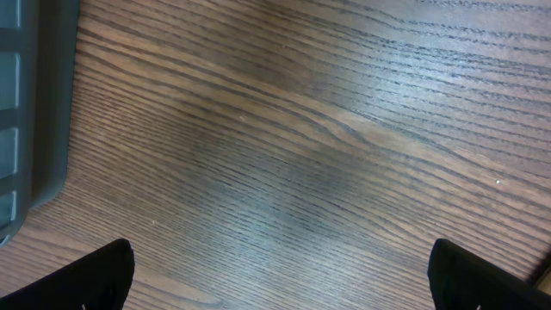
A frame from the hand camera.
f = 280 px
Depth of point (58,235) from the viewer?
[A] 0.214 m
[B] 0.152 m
[A]
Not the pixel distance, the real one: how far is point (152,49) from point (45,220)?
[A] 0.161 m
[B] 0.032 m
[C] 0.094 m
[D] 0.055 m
[A]
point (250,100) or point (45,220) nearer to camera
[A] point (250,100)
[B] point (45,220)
[A]
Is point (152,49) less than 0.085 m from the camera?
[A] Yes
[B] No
[B]
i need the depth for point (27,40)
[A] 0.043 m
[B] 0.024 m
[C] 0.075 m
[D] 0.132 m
[D]
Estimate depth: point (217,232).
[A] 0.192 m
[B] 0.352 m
[A]
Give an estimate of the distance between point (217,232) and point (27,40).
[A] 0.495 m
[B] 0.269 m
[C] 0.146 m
[C]
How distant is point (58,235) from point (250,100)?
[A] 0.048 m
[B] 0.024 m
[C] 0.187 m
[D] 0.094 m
[C]
